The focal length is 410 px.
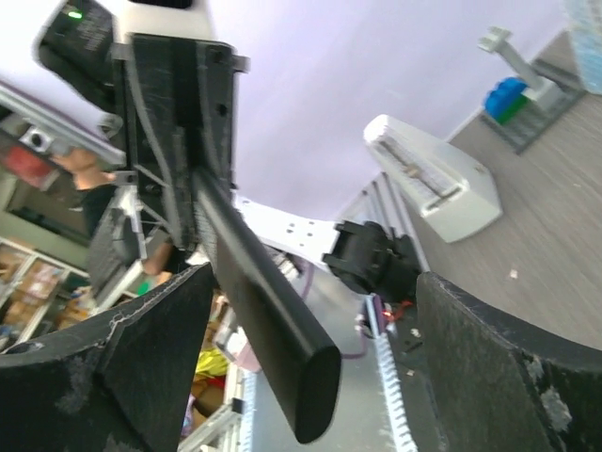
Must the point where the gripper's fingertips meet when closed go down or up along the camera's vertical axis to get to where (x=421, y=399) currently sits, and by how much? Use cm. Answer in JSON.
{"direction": "down", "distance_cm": 19.6}

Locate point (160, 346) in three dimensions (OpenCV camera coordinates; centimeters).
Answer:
(-3.4, 2.9, 10.1)

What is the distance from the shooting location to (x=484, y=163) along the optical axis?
1.994 ft

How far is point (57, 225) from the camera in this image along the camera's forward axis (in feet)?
13.399

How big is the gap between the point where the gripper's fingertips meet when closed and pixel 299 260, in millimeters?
807

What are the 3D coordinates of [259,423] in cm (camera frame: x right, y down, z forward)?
(-7.8, 37.2, 76.8)

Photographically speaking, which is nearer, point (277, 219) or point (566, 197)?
point (566, 197)

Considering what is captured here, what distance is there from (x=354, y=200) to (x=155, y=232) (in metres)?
0.422

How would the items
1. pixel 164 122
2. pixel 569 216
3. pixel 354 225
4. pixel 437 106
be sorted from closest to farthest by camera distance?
pixel 164 122, pixel 569 216, pixel 354 225, pixel 437 106

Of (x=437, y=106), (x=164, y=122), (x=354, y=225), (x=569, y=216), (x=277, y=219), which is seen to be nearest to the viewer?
(x=164, y=122)

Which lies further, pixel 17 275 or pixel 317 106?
pixel 17 275

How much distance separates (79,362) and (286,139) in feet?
2.483

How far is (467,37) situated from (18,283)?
4.147 metres

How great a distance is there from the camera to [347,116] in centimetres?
77.0

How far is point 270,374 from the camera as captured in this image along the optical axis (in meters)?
0.135

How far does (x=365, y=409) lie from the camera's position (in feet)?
1.842

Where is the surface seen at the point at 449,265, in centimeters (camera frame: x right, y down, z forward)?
(21.2, 5.6, 57.1)

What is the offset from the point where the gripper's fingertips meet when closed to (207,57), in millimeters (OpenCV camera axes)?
(-60, -117, 94)

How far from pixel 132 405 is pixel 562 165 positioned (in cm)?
55.6

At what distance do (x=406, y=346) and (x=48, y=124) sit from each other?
72.8cm

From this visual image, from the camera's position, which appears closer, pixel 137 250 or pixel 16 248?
pixel 137 250

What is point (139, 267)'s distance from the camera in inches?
29.94

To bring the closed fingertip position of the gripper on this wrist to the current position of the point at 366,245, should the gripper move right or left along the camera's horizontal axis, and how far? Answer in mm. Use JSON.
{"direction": "right", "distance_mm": 82}

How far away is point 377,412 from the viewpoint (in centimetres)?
54.0

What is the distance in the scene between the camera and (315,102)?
752mm

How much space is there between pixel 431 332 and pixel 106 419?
87 millimetres

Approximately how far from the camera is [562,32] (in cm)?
60.2
